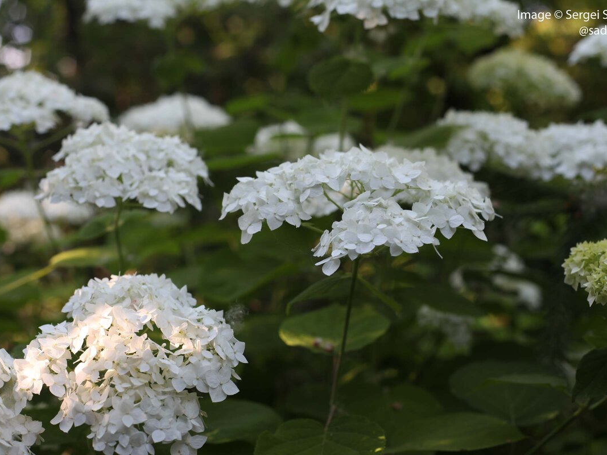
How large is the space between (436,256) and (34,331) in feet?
4.70

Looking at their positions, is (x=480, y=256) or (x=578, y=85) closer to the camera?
(x=480, y=256)

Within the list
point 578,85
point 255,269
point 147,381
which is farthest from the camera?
point 578,85

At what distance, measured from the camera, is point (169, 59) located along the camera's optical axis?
286 cm

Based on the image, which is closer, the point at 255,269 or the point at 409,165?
the point at 409,165

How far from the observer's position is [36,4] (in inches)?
172

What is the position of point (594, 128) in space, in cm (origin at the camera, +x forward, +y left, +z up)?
(220, -101, 35)

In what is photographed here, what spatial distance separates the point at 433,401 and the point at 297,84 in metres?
2.97

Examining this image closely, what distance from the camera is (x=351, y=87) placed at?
6.86 ft

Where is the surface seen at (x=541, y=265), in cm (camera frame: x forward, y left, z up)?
(242, -91, -15)

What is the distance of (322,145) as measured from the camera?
3214 millimetres

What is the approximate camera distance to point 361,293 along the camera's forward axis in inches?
84.4

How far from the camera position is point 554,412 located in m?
1.79

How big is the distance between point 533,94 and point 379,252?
2.23 m

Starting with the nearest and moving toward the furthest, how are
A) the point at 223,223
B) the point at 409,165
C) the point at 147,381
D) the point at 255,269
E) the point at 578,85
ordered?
the point at 147,381
the point at 409,165
the point at 255,269
the point at 223,223
the point at 578,85

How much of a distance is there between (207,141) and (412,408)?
1.38 m

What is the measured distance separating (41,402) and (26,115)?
2.92 feet

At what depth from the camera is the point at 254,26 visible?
5.19 meters

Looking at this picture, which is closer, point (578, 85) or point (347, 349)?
point (347, 349)

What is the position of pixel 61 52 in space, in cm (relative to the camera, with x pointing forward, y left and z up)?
(464, 175, 127)

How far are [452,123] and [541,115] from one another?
103 inches

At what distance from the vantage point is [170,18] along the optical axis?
9.74 ft

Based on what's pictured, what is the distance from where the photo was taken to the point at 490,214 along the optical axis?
1464 mm
